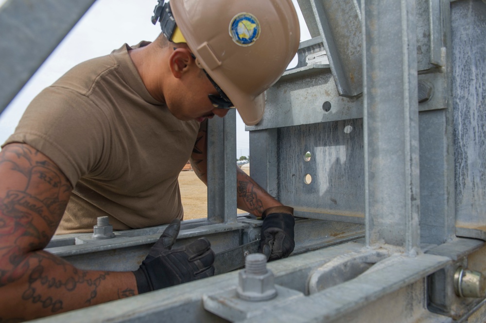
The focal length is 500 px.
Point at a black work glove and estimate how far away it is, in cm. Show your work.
Pixel: (174, 262)
Endpoints: (135, 277), (210, 248)
Span in pixels = √((210 − 135)² + (277 − 248)²) = 80 px
Actual span ≈ 16.0 cm
Distance = focal length × actual span ÷ span in pixels = 500 × 16.0 ÷ 80 = 100.0 cm
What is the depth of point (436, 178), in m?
0.996
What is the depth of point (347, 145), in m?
1.247
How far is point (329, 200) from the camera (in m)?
1.296
